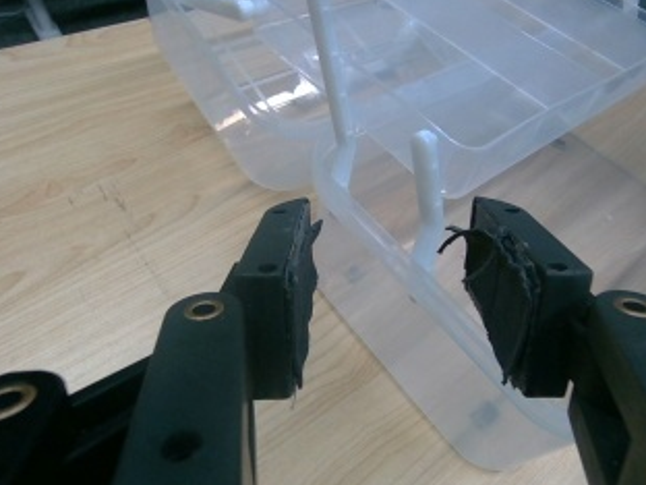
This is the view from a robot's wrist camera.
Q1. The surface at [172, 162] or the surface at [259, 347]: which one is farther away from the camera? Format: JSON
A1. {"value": "surface at [172, 162]"}

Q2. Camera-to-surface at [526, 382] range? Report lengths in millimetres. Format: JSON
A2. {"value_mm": 83}

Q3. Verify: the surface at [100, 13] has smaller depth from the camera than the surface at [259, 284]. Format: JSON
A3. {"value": false}

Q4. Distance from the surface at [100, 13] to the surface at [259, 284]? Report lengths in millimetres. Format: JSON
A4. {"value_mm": 1973}

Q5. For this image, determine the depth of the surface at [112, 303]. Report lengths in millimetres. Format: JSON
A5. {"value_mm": 280}

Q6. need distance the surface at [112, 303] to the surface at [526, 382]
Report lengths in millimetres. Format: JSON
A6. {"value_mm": 258}

